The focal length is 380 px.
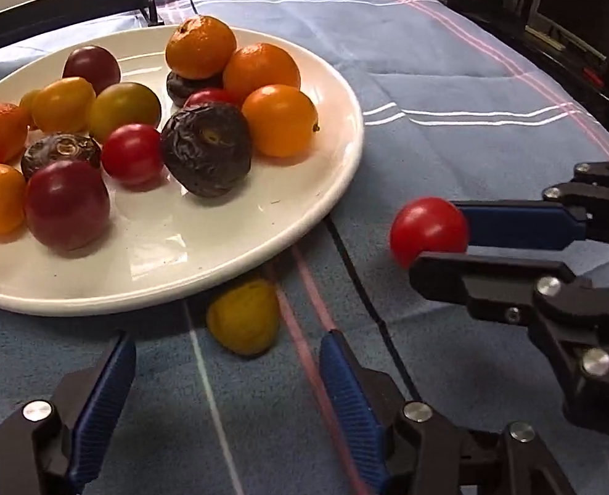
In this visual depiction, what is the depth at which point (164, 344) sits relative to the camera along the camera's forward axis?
0.433 ft

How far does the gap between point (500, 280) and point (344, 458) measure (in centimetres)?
7.6

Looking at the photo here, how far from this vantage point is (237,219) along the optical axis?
167 mm

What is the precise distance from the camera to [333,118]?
0.20m

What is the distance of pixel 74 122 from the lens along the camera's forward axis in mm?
183

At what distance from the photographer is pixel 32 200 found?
0.396ft

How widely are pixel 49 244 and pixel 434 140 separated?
236mm

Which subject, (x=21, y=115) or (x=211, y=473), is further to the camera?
(x=21, y=115)

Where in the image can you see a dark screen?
(590,8)

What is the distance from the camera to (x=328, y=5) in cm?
42.6

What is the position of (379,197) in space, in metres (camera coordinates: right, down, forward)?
(0.039, -0.025, 0.194)

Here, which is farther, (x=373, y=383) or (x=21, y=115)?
(x=21, y=115)

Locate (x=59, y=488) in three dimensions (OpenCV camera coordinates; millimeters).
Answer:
(-46, 50, 53)

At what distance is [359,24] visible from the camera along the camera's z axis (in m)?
0.38

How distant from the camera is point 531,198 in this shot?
0.723 ft

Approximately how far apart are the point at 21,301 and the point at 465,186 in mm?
228

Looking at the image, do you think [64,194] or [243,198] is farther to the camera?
[243,198]

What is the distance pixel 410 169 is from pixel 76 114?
7.81 inches

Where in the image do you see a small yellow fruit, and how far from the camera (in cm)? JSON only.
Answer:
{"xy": [245, 316], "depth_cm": 12.2}
